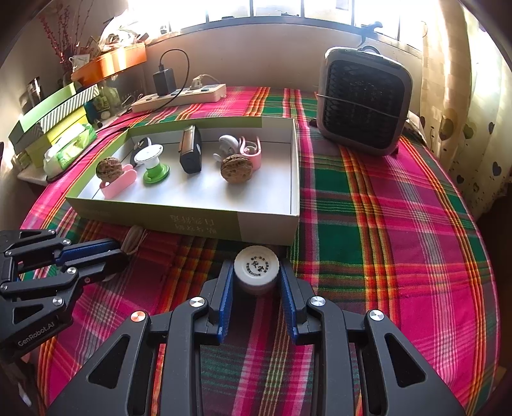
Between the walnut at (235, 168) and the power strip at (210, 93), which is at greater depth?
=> power strip
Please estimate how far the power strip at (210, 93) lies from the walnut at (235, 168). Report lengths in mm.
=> 291
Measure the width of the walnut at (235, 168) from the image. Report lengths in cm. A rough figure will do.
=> 3
